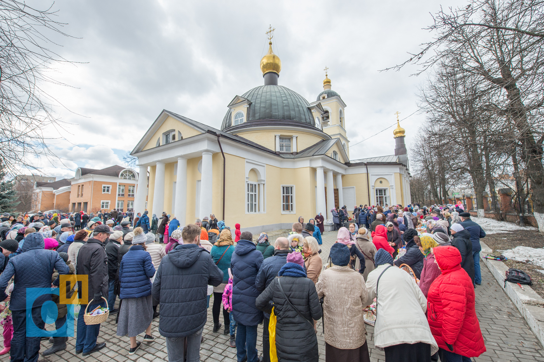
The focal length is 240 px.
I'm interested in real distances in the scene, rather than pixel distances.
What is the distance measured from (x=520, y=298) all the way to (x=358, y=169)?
62.5ft

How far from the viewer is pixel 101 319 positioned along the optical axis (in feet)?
11.0

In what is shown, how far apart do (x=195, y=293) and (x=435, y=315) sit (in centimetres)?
275

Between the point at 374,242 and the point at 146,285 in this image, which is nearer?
the point at 146,285

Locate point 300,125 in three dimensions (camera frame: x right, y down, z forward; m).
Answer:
(2.34, -4.47, 19.02)

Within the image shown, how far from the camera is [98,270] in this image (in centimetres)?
364

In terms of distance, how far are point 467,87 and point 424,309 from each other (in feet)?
22.2

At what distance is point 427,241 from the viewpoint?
3.71 meters

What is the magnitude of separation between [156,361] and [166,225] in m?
9.31

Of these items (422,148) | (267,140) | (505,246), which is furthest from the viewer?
(422,148)

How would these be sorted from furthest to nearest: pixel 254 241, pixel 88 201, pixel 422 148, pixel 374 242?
pixel 88 201 → pixel 422 148 → pixel 254 241 → pixel 374 242

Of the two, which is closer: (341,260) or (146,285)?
(341,260)

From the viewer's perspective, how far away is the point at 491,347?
137 inches

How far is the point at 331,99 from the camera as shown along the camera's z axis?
25.2 metres

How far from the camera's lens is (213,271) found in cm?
296

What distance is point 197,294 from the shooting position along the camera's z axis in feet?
9.18

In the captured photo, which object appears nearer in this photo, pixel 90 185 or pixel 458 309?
pixel 458 309

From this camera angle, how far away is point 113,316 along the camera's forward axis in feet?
15.5

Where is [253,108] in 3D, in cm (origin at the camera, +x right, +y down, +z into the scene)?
(-154, -607, 1964)

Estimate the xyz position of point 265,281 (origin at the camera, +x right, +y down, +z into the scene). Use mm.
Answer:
(-82, 1289, 3012)

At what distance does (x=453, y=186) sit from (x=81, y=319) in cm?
2124

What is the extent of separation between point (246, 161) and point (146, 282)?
11.0 meters

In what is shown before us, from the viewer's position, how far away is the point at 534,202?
10547mm
